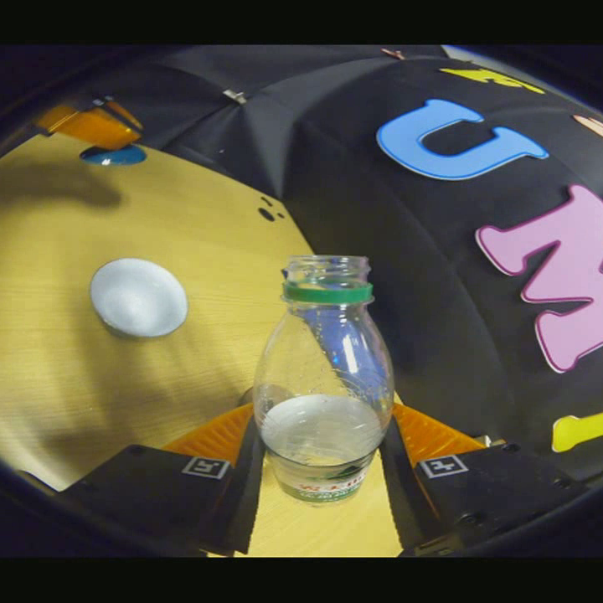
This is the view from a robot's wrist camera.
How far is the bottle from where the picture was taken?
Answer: 9.7 centimeters
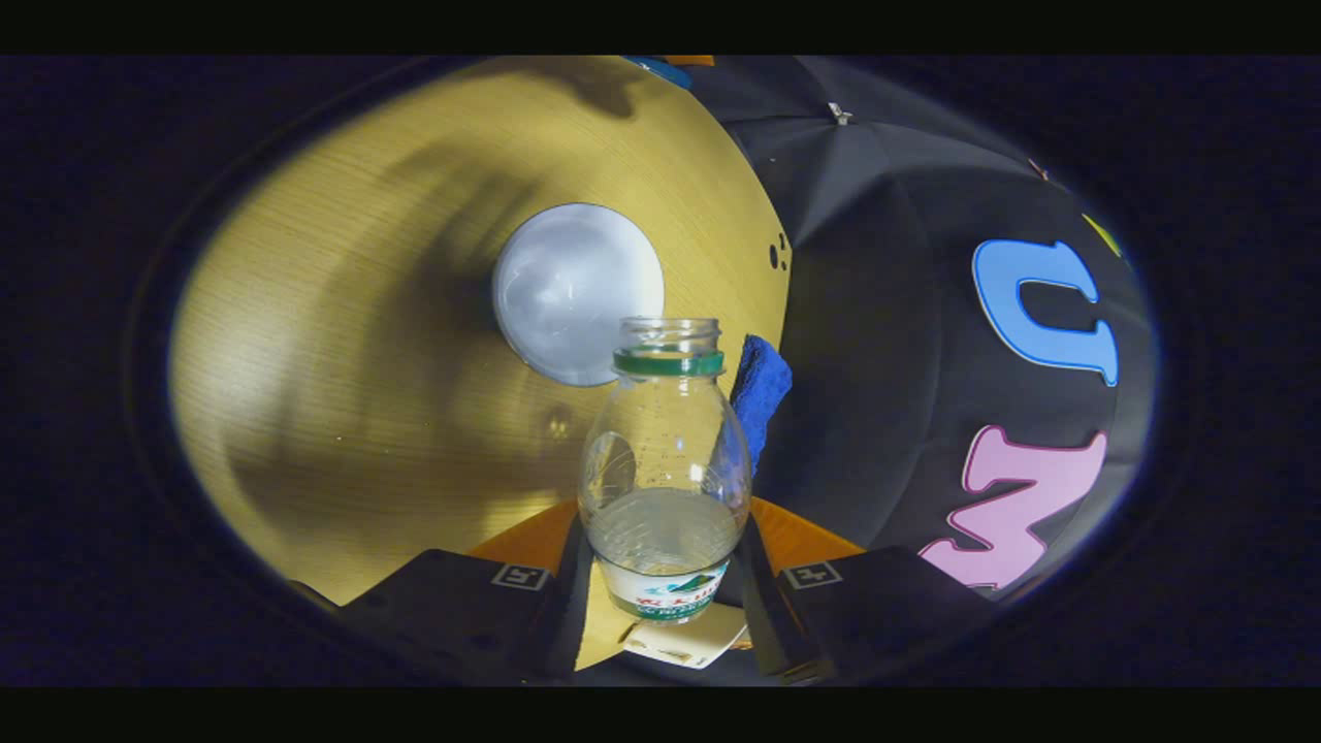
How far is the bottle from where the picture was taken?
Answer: 9.8 centimeters
